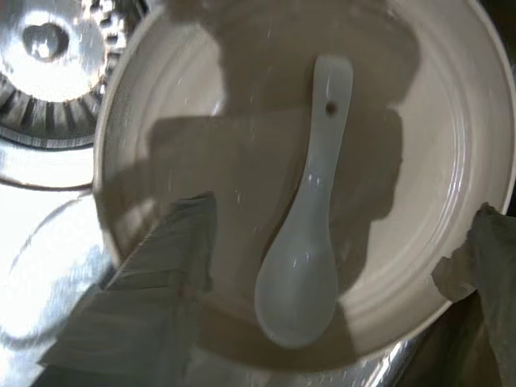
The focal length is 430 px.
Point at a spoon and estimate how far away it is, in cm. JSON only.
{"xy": [297, 277], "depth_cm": 21.7}
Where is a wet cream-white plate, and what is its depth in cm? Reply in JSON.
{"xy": [203, 131], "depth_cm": 18.7}
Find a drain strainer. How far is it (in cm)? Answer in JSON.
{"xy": [20, 55], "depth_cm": 16.7}
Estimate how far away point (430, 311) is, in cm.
24.0
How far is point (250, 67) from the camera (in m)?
0.186
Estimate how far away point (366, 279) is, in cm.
23.2
